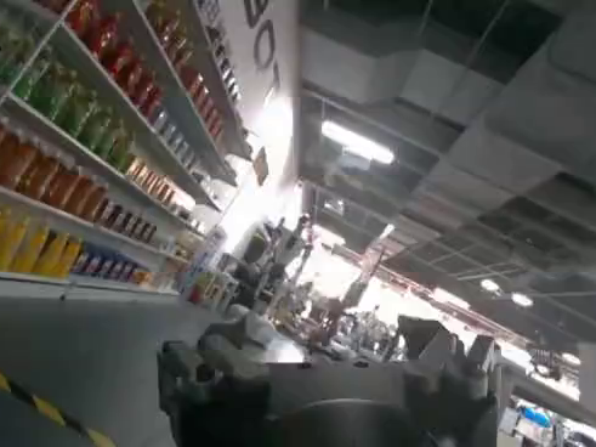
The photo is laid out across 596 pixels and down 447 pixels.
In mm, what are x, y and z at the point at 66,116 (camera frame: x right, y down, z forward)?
(-996, -461, 1747)

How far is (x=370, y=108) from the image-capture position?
582.6 cm

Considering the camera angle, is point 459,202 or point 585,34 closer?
point 585,34

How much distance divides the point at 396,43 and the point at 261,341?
372.3cm

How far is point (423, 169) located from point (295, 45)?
106.64 inches

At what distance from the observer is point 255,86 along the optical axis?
4524 millimetres

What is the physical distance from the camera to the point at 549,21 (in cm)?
350.8

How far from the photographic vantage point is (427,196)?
6.856 meters

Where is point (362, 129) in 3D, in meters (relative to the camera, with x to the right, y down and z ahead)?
(1.035, -1.501, 6.449)

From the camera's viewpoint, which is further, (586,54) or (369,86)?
(369,86)

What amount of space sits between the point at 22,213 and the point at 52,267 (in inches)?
16.08

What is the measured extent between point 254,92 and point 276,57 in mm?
509

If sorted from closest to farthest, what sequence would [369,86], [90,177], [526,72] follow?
1. [90,177]
2. [526,72]
3. [369,86]

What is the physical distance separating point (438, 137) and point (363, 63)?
165.6 cm

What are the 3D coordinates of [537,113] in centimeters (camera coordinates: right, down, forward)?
(224.3, -102.7, 370.5)

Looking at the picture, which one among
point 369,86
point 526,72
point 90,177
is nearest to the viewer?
point 90,177

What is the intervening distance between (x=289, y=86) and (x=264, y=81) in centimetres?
105.5

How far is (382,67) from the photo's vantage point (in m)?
4.647

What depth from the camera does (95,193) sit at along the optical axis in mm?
2199

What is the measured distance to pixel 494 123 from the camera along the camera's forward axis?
4.202 meters

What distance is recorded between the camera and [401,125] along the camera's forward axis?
571.2 centimetres

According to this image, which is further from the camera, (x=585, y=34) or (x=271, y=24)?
(x=271, y=24)

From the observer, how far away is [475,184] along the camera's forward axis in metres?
5.532
